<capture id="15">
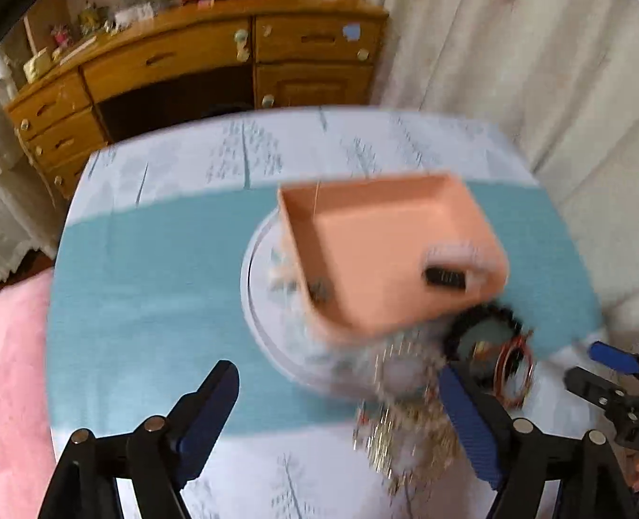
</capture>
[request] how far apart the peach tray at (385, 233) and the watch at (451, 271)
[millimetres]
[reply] 71 mm
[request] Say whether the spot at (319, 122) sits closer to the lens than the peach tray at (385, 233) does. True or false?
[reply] false
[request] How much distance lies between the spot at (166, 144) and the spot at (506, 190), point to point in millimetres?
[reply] 450 mm
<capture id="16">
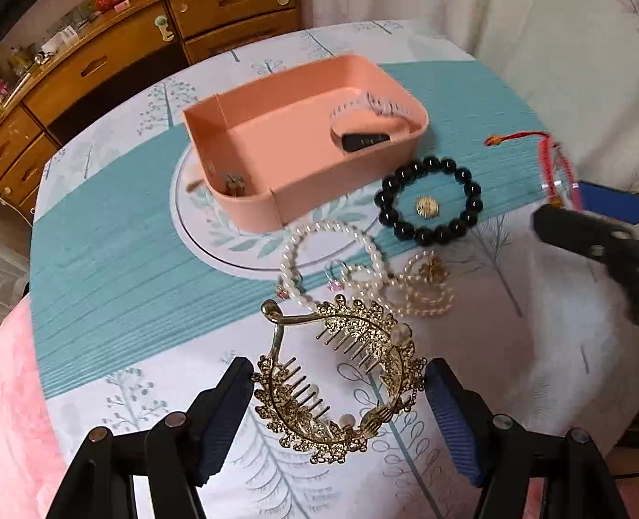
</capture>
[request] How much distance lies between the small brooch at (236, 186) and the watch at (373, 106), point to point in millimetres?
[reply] 119 mm
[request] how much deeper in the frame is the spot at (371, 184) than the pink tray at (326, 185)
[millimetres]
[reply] 32 mm
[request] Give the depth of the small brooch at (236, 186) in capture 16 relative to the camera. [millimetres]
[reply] 217 mm
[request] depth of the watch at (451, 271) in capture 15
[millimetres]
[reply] 244 mm
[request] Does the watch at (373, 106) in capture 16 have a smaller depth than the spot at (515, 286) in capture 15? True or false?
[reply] true
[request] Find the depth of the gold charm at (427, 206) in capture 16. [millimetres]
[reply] 216 mm
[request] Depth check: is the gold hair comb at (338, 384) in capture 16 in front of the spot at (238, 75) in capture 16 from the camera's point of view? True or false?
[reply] true
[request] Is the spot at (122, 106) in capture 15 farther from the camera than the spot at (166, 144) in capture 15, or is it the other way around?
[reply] the spot at (122, 106) in capture 15
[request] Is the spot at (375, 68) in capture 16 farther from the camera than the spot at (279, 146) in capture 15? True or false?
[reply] false
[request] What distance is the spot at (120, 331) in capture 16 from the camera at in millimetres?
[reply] 196 mm
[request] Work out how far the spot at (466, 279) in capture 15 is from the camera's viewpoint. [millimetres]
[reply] 239 mm
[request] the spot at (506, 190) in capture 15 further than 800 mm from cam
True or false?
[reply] false
